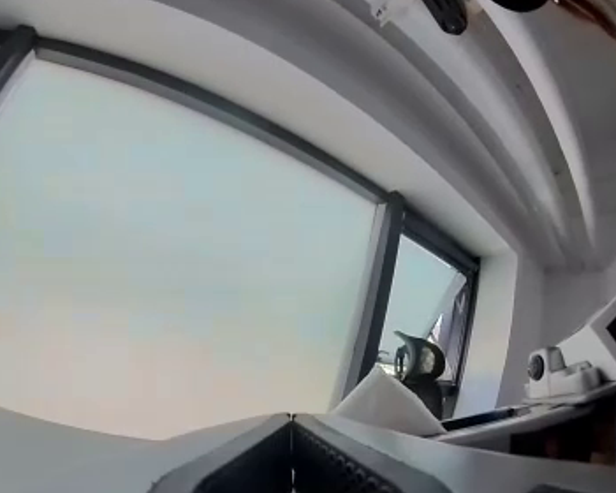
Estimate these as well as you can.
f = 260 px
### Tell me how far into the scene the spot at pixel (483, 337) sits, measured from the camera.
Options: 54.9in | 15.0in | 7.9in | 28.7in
54.9in

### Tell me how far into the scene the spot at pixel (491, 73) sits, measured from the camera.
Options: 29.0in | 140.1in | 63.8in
29.0in

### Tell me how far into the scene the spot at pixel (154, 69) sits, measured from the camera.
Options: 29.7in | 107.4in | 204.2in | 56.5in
29.7in

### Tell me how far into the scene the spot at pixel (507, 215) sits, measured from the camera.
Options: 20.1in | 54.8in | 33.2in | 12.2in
54.8in

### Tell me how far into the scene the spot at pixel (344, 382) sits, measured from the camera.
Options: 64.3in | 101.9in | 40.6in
40.6in

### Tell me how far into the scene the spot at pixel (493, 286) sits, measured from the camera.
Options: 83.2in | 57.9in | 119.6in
57.9in

